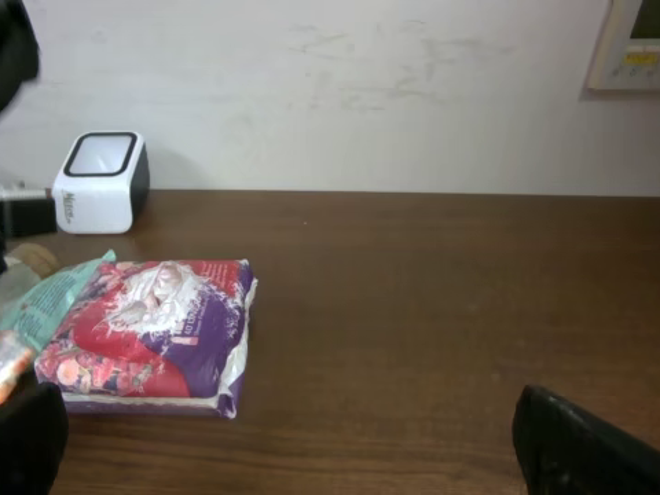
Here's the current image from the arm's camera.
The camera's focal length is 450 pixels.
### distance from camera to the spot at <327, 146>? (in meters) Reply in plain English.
Measured from the camera, the spot at <327, 146> is 0.607 meters away.

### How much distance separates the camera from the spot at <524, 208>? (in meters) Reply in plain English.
Along the camera's viewing axis, the spot at <524, 208> is 0.610 meters out.

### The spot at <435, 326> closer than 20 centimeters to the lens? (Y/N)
N

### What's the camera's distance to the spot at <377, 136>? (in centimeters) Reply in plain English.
The spot at <377, 136> appears at a camera distance of 60.4 centimeters.

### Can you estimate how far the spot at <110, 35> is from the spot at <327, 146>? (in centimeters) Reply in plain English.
The distance of the spot at <327, 146> from the spot at <110, 35> is about 30.7 centimeters.

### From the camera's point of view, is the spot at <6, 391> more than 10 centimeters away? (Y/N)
Y

